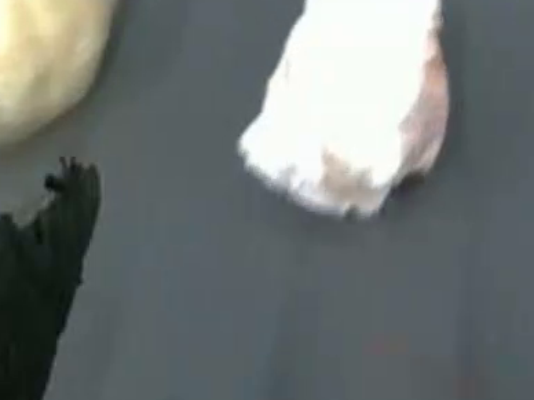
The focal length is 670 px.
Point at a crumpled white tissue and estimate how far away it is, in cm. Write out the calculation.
Position in the image: (355, 74)
Opposite edges: (291, 32), (449, 103)
Size in pixels = sqrt((449 - 291)^2 + (103 - 32)^2) = 173 px
True size: about 5.4 cm
Depth = focal length * true size / size in pixels = 670 * 5.4 / 173 = 20.9 cm
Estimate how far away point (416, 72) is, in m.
0.212
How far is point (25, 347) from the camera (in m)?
0.098
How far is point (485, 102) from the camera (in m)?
0.249
